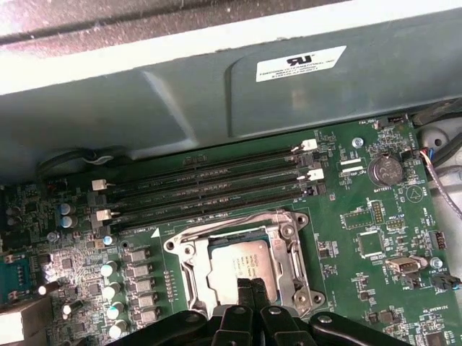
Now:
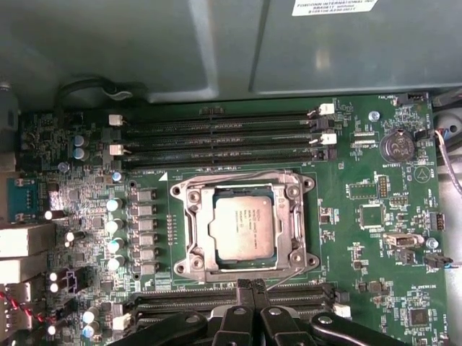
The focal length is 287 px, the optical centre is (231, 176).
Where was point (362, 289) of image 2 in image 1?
[373, 320]
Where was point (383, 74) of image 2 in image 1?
[359, 105]
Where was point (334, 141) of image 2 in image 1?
[321, 176]
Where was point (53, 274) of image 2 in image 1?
out of view
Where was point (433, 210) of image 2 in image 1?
[431, 228]
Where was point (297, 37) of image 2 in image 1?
[265, 94]
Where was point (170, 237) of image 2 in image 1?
[170, 294]
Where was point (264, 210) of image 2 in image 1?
[261, 255]
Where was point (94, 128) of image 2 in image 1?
[79, 193]
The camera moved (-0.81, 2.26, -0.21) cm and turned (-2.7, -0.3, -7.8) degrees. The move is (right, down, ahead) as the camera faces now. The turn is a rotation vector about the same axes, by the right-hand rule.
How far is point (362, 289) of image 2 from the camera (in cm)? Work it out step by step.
Same point in image 1: (373, 320)
Lens distortion: small
Without the rotation = (373, 320) rotated by (2.7, 0.3, 7.8) degrees = (352, 321)
Parallax in y = 321 - 289 = 32 px
Pixels from centre = 321 - 176 = 145 px
Depth = (focal length × move down - pixels from centre × move ahead) / parallax = (287 × 2.26 - 145 × (-0.21)) / 32 = (648.62 - (-30.45)) / 32 = 679.07 / 32 = 21.2 cm
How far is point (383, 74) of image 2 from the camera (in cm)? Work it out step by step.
Same point in image 1: (359, 105)
Lens distortion: small
Without the rotation = (359, 105) rotated by (2.7, 0.3, 7.8) degrees = (372, 109)
Parallax in y = 109 - 74 = 35 px
Pixels from centre = 109 - 176 = -67 px
Depth = (focal length × move down - pixels from centre × move ahead) / parallax = (287 × 2.26 - (-67) × (-0.21)) / 35 = (648.62 - 14.07) / 35 = 634.55 / 35 = 18.1 cm
